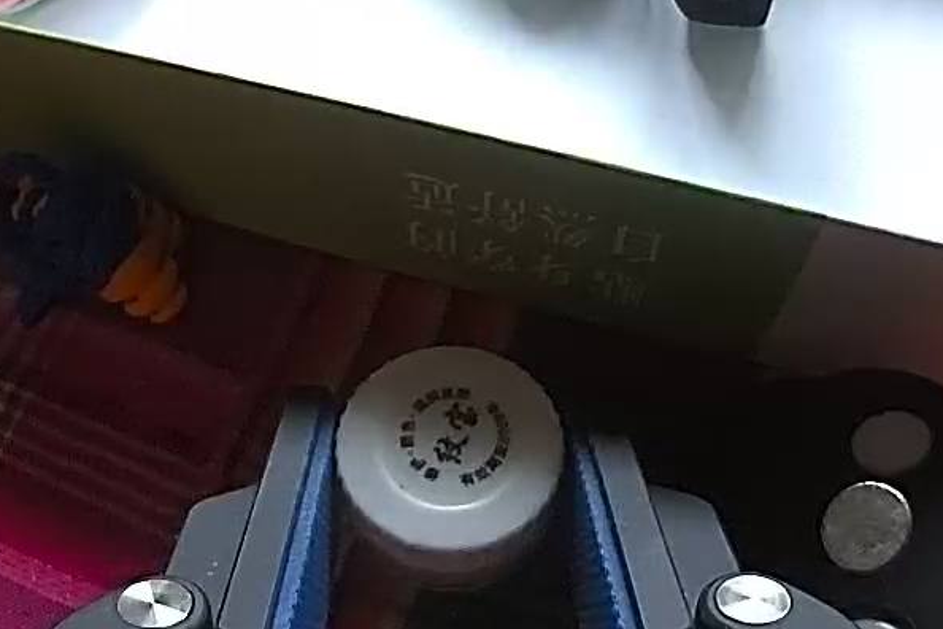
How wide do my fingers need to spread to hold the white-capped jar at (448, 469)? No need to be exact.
0.03 m.

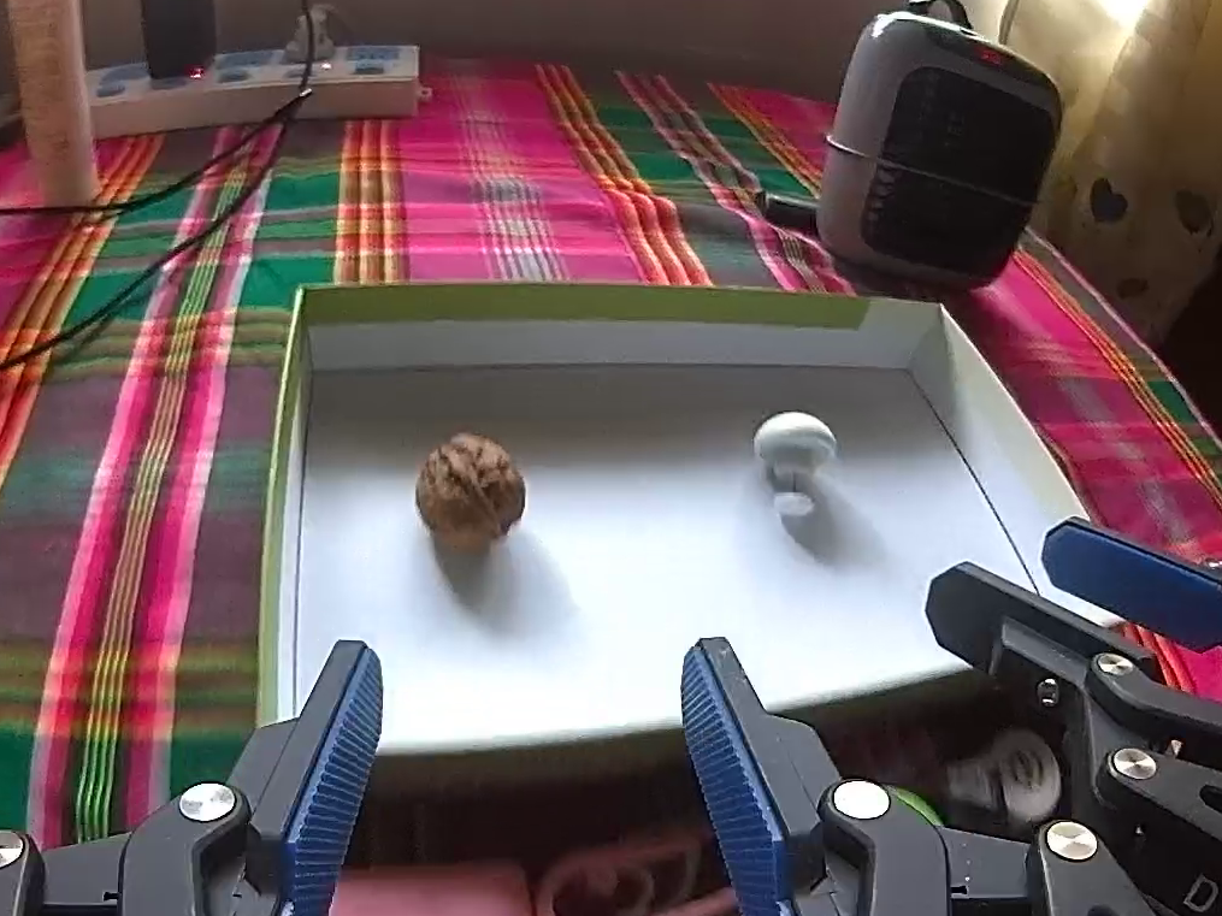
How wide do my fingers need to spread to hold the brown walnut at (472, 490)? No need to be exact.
0.03 m.

